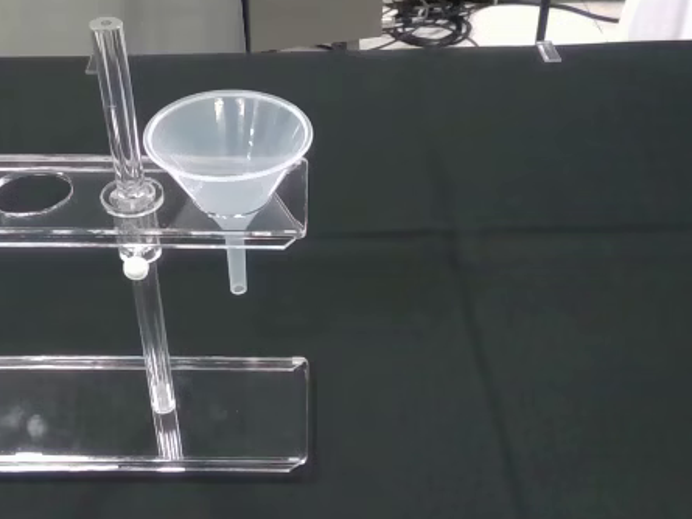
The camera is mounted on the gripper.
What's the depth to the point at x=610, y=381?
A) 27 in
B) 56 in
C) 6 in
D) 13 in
A)
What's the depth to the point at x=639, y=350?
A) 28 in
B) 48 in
A)
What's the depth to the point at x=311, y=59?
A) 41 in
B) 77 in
A)
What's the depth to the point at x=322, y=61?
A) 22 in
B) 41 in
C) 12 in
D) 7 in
B)
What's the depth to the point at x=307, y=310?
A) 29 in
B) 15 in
A)
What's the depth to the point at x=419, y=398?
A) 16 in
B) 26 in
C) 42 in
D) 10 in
B)
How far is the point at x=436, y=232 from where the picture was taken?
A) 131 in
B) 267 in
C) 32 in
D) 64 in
C)
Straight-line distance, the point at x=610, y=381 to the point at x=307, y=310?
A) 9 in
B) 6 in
A)
